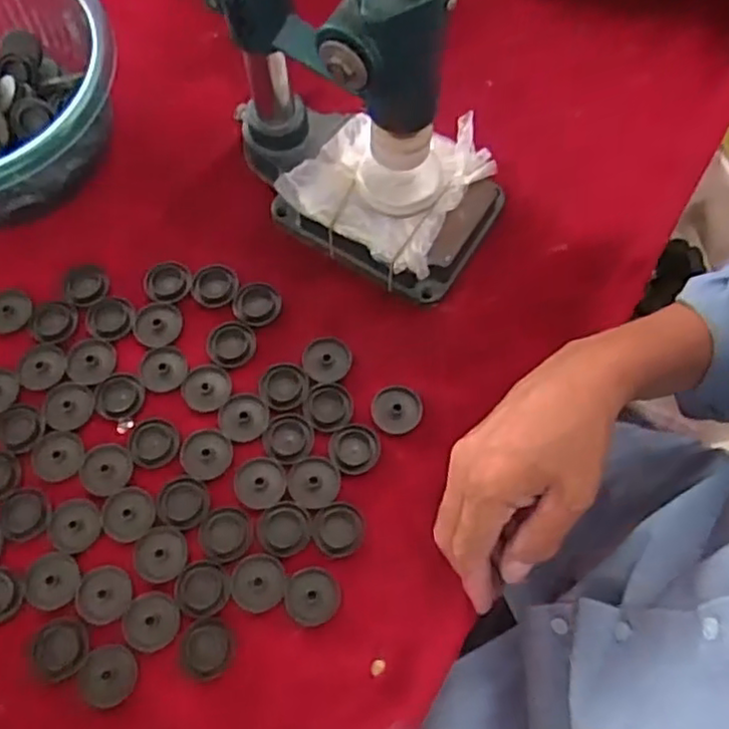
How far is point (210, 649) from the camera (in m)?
0.41
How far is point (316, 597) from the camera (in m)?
0.42
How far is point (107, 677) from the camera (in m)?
0.40
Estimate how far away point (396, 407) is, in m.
0.46
